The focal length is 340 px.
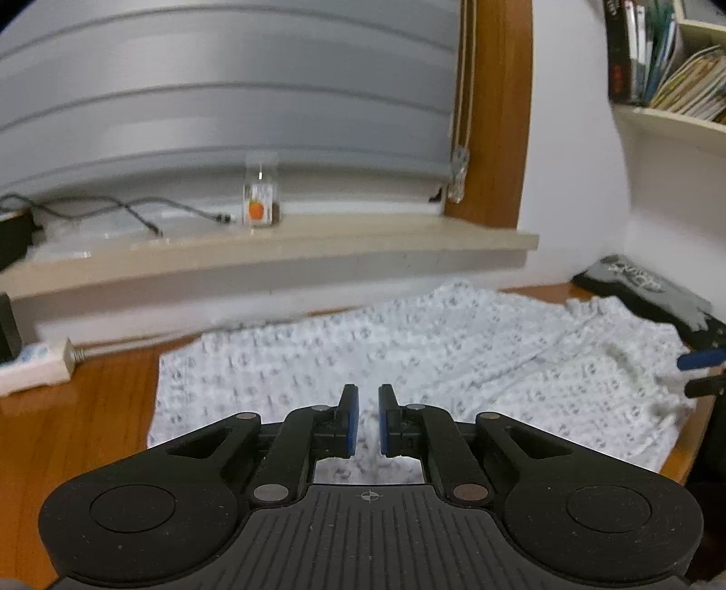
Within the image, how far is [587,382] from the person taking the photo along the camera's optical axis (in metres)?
0.308

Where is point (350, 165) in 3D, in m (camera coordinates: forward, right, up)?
(0.441, -0.028, 0.200)

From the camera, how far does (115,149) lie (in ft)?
0.957

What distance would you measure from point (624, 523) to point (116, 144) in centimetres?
49.7

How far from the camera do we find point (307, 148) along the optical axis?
411 millimetres

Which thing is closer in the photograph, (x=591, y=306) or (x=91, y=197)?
(x=91, y=197)

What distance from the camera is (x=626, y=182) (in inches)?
27.42

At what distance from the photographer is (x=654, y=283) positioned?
600mm

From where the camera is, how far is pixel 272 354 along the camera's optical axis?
327 millimetres

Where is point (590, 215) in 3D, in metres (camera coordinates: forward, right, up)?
(0.656, 0.514, 0.221)

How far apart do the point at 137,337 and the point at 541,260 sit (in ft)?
2.279

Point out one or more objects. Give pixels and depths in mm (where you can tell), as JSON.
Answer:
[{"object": "garment", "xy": [409, 345], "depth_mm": 368}, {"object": "wooden counter", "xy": [68, 431]}, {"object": "shelf", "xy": [667, 120]}, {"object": "clear glass jar", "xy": [260, 195]}, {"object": "window sill", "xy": [318, 245]}]

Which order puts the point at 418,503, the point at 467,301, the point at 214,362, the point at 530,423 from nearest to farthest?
the point at 418,503, the point at 530,423, the point at 214,362, the point at 467,301

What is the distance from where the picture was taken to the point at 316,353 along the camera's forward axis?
0.337 m

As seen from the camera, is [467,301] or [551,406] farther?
[467,301]

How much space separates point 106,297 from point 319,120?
1.142 ft

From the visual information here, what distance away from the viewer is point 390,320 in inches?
15.95

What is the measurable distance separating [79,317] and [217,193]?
23.9 cm
